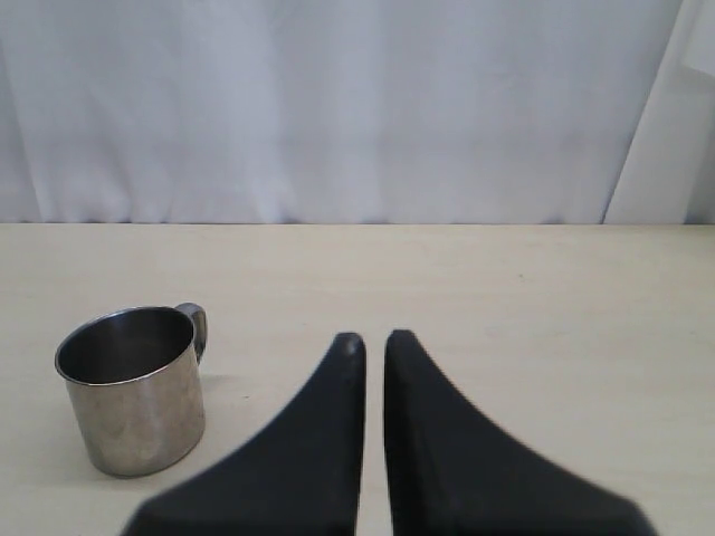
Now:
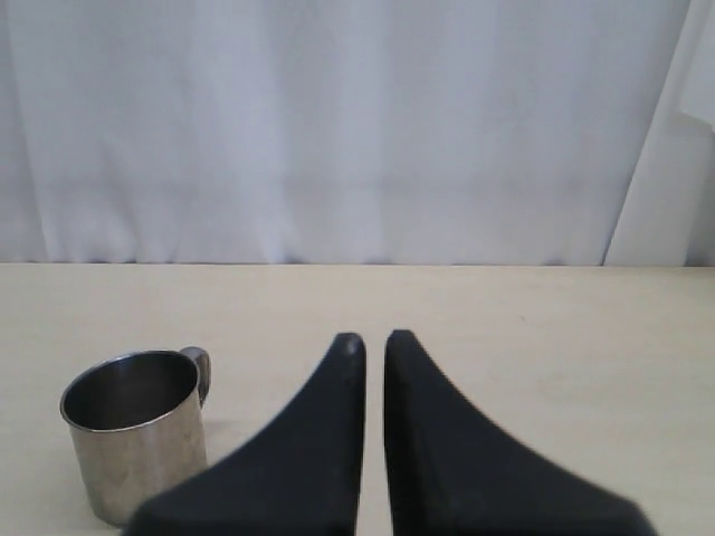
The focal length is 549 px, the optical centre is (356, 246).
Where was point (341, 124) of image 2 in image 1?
[337, 79]
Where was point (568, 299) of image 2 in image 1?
[566, 258]
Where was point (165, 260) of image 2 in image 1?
[160, 220]
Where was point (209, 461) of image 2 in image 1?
[207, 415]
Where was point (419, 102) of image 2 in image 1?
[418, 55]
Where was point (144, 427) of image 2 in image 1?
[140, 380]
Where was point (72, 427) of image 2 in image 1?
[67, 381]
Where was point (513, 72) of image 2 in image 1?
[515, 23]
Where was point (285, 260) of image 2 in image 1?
[281, 220]
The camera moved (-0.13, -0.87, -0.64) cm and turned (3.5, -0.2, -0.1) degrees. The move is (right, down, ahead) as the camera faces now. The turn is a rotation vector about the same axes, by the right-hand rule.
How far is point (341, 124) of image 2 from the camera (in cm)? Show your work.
Same point in image 1: (337, 79)
Lens distortion: small
Without the rotation = (337, 79) rotated by (-3.5, 0.2, 0.1) degrees = (339, 115)
Parallax in y = 115 - 124 = -9 px, too small to triangulate
Estimated depth ~ 65.6 cm
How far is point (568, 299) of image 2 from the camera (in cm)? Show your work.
Same point in image 1: (566, 258)
Lens distortion: small
Without the rotation = (566, 258) rotated by (-3.5, 0.2, 0.1) degrees = (569, 292)
Parallax in y = 292 - 299 = -7 px, too small to triangulate
Estimated depth ~ 65.0 cm
